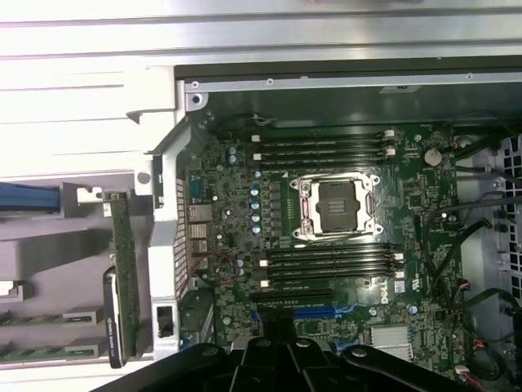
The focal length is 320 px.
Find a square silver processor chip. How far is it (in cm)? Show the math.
Position in the image: (336, 206)
Opposite edges: (300, 208), (373, 204)
Size in the image = √((373 - 300)² + (208 - 204)²) = 73 px
Physical size ≈ 8.2 cm
Distance from the camera = focal length × physical size / size in the image = 320 × 8.2 / 73 = 35.9 cm
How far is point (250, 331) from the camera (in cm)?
35.7
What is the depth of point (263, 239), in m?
0.358
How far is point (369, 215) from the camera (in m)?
0.359
